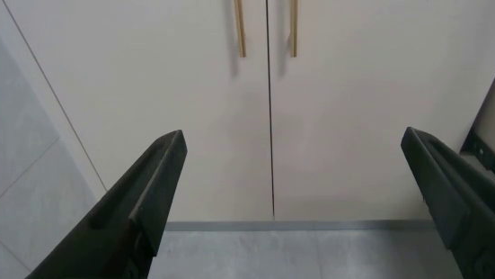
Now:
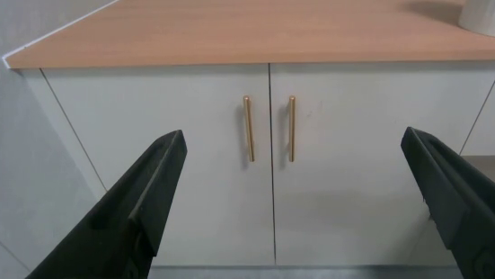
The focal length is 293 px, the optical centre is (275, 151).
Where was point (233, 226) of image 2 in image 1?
[222, 164]
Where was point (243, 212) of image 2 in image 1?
[233, 143]
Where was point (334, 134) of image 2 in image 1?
[347, 20]
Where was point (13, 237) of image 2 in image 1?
out of view
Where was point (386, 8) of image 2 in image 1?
out of view
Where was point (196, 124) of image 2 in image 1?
[171, 3]
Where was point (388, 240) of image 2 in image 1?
[407, 185]
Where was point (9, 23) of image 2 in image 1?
out of view
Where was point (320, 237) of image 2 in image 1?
[326, 180]
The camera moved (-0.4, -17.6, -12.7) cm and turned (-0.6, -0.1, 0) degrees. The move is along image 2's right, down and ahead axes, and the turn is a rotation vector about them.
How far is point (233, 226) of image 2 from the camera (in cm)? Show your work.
Match in image 1: (222, 164)
Lens distortion: small
With the camera's turn undone = (222, 164) rotated by (0.6, 0.1, 0) degrees = (223, 161)
Disparity in y = 161 - 226 = -65 px
Pixels from centre = 161 - 151 = 10 px
Depth = (focal length * move down - pixels from centre * move ahead) / disparity = (293 * (-17.6) - 10 * (-12.7)) / (-65) = (-5156.8 - (-127)) / (-65) = -5029.8 / (-65) = 77.4 cm
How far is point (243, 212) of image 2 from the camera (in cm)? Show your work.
Match in image 1: (233, 143)
Lens distortion: small
With the camera's turn undone = (233, 143) rotated by (0.6, 0.1, 0) degrees = (234, 140)
Disparity in y = 140 - 212 = -72 px
Pixels from centre = 140 - 151 = -11 px
Depth = (focal length * move down - pixels from centre * move ahead) / disparity = (293 * (-17.6) - (-11) * (-12.7)) / (-72) = (-5156.8 - 139.7) / (-72) = -5296.5 / (-72) = 73.6 cm
